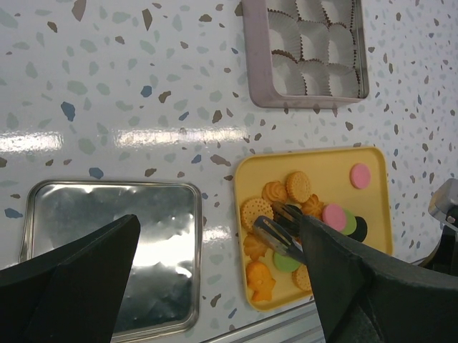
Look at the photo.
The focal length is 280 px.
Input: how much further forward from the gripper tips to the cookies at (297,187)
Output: About 0.174 metres, forward only.
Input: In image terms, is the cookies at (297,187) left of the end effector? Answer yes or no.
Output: no
